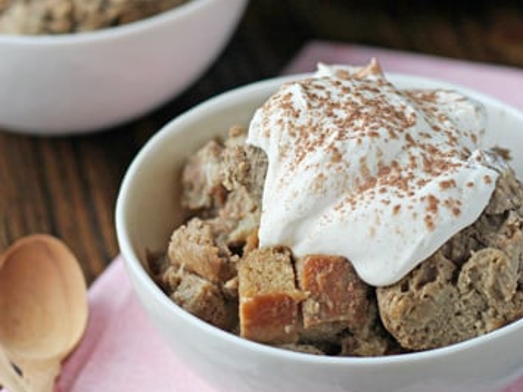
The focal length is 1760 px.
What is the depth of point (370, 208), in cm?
50.1
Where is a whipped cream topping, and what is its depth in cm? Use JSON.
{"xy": [369, 170], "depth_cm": 51.0}
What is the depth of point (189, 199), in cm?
54.9
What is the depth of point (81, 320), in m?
0.555
